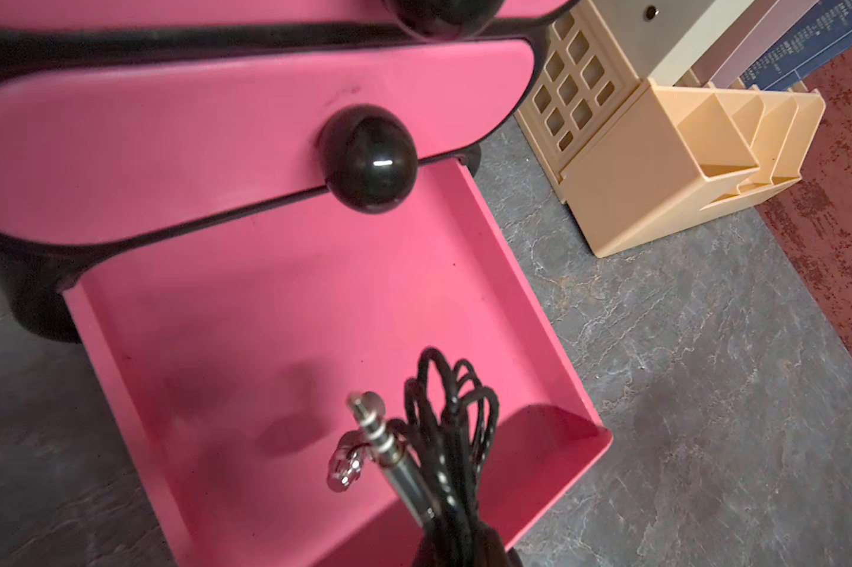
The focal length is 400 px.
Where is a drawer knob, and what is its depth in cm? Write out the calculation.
Pixel: (367, 152)
Edge pixels: (322, 170), (414, 147)
Apparent span = sqrt((414 - 322)**2 + (170 - 147)**2) = 95 px
Actual span ~ 2.9 cm
Depth = focal length * actual span / apparent span = 400 * 2.9 / 95 = 12.2 cm
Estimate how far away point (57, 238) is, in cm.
9.8
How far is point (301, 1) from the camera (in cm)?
8.5
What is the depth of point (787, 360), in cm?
38.4
